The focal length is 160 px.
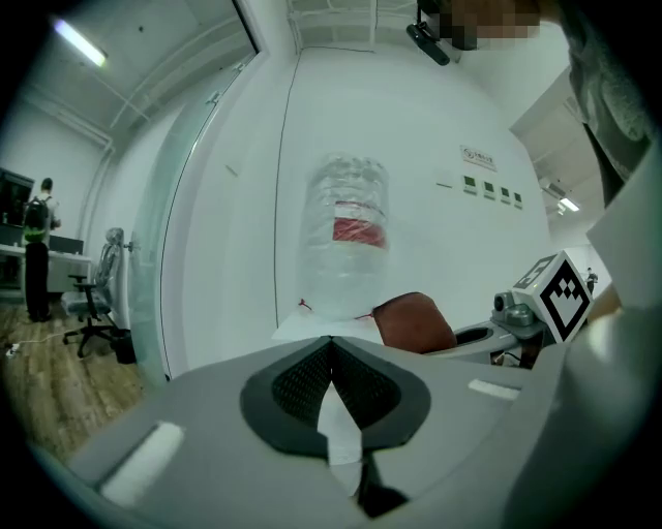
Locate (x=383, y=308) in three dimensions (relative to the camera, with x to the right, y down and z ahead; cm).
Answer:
(6.6, 5.8, 18.6)

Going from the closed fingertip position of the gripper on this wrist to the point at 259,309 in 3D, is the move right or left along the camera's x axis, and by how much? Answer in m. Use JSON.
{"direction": "left", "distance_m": 0.304}

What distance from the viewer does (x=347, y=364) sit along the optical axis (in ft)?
0.280

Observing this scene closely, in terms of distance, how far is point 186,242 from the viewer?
1.463 feet

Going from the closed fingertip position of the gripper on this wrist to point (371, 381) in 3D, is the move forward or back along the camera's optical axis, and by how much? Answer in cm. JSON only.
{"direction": "back", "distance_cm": 4.5}

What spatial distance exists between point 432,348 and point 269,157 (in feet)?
2.917

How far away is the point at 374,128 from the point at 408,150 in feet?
0.654

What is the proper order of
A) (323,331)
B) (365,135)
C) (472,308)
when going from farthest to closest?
(365,135) > (472,308) > (323,331)

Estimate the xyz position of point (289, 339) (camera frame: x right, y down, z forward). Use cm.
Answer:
(-8.4, 15.8, 29.4)

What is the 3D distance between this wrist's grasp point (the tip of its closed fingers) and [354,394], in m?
0.043

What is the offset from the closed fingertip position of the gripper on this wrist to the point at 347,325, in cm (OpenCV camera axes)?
(3.1, 9.7, 23.9)

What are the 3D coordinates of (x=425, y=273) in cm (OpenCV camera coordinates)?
(37.6, 4.5, 56.0)

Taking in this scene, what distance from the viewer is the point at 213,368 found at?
0.056m

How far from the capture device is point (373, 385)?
2.48 inches

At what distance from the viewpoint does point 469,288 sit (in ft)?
1.761

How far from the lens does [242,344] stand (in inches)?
23.90

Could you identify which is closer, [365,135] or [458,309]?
[458,309]

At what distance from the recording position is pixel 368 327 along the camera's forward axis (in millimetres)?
354

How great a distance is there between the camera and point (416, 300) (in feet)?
0.567

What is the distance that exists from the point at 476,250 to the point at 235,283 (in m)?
1.075

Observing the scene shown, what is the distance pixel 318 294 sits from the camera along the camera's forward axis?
364 mm

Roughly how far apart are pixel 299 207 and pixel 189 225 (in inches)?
16.94

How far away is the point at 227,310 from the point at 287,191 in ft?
1.960

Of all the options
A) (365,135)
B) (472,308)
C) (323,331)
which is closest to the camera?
(323,331)

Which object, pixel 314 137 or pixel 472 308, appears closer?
pixel 472 308

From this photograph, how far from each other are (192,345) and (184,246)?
1.293ft
